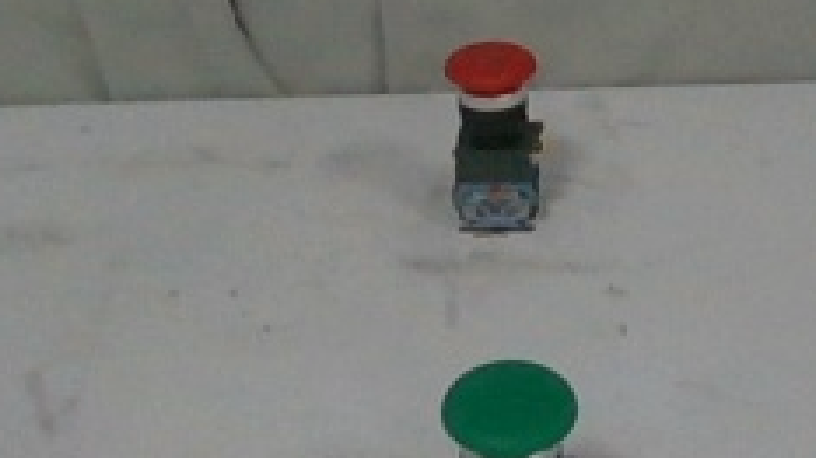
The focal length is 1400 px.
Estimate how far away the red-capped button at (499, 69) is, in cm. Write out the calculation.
Actual span ≈ 3.6 cm
Opposite edges: (446, 69), (534, 69)
Span in pixels = 534 - 446 = 88 px
Distance = focal length × actual span / span in pixels = 1400 × 3.6 / 88 = 57.3 cm
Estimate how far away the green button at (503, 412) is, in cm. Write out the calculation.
Actual span ≈ 3.8 cm
Opposite edges: (443, 412), (576, 412)
Span in pixels = 576 - 443 = 133 px
Distance = focal length × actual span / span in pixels = 1400 × 3.8 / 133 = 40.0 cm
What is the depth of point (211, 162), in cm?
66.6
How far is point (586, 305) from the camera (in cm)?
55.7
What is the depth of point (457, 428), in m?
0.390
